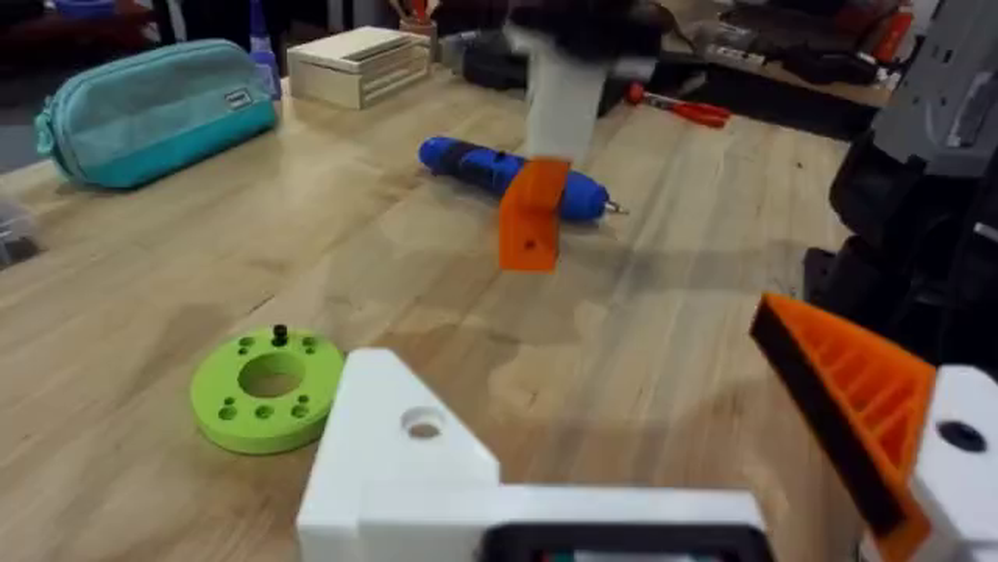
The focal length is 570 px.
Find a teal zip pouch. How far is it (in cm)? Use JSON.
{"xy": [150, 111], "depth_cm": 54.0}
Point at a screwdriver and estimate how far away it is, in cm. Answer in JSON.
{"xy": [484, 166], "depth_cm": 57.8}
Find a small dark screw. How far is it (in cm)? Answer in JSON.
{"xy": [278, 342], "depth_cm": 36.2}
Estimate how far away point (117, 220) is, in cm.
48.7
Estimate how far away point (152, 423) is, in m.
0.33
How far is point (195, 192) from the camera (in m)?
0.54
